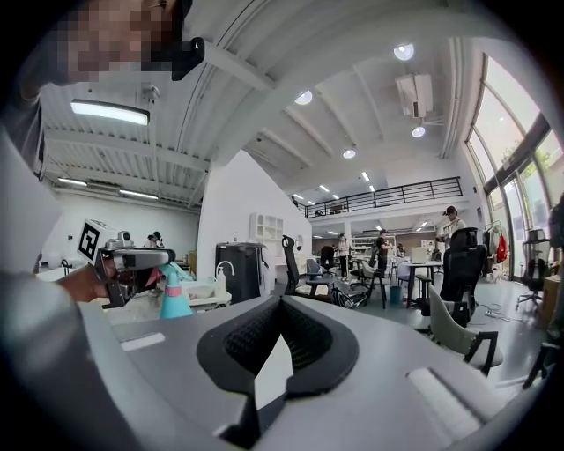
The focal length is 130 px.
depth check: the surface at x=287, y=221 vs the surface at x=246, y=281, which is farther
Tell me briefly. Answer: The surface at x=287, y=221 sits farther back.
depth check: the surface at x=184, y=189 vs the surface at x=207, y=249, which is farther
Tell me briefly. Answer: The surface at x=184, y=189 sits farther back.
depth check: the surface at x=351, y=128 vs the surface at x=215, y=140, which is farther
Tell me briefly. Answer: The surface at x=351, y=128 sits farther back.
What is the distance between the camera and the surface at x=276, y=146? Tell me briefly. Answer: About 19.3 ft from the camera.
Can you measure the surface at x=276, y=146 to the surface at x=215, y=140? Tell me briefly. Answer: Around 16.2 ft.
